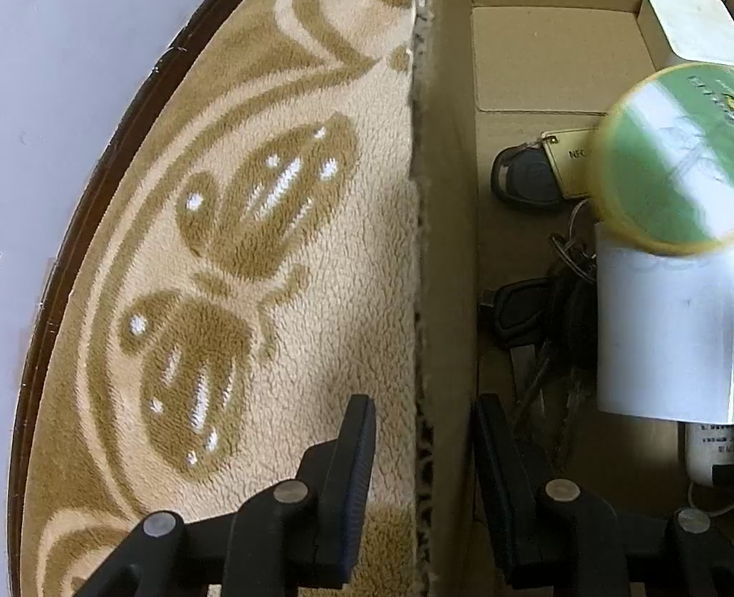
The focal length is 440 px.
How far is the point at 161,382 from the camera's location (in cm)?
22.0

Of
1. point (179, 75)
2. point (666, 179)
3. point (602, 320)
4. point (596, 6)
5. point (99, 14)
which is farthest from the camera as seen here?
point (179, 75)

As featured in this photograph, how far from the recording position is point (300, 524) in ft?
0.238

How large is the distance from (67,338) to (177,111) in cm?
18.1

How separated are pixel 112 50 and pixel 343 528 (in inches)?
42.97

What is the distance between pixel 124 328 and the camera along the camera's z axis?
0.788 ft

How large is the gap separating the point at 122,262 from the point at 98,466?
0.131m

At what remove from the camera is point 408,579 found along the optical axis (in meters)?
0.151

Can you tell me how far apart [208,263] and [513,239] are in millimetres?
155

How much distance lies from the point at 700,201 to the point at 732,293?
0.030 metres

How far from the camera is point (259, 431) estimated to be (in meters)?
0.190

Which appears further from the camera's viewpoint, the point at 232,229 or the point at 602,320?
the point at 232,229

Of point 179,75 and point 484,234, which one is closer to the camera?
point 484,234

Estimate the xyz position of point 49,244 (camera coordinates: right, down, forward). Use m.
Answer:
(-0.762, -0.124, 0.839)

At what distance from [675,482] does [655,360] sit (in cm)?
6.2

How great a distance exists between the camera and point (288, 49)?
24.7 cm

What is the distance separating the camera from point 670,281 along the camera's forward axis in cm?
10.3

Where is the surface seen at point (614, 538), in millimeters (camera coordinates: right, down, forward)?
(40, 41, 57)

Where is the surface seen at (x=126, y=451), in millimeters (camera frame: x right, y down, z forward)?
(-145, 88, 221)

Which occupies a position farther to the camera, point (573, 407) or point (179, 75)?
point (179, 75)

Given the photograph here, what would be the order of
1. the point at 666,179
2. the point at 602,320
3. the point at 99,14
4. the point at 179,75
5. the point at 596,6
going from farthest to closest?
the point at 179,75, the point at 99,14, the point at 596,6, the point at 602,320, the point at 666,179

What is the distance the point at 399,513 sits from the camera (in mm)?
159

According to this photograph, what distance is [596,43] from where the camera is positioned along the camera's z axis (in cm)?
16.2
